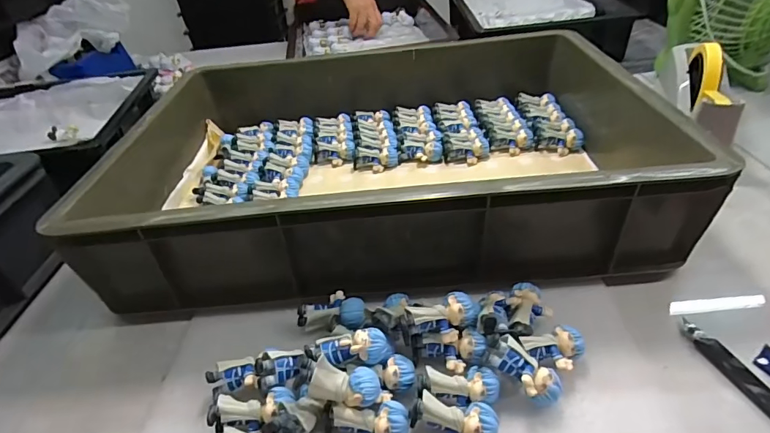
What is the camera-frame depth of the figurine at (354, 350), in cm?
34.7
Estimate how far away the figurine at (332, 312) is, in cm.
40.8
